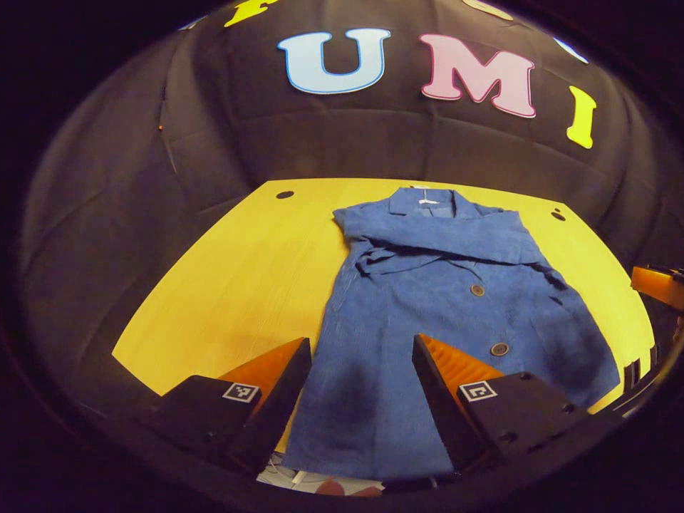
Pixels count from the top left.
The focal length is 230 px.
- Estimate depth: the yellow table at pixel (239,278). Give it in centimetres. No need to be exact. Just the number.
= 37
- whats closer to the camera the blue buttoned garment at pixel (445,306) or point (277,206)
= blue buttoned garment at pixel (445,306)
- Length of the straight line joining point (444,369) and the yellow table at pixel (239,278) in centimetres? No need to be exact. Just the number.
= 37
- Tell me the distance from the camera to point (501,122). Give it in centimetres. No need to be exact. Just the number.
= 43
- what depth is point (444,369) at
Give it in centimetres. No need to be exact. Just the number.
= 9
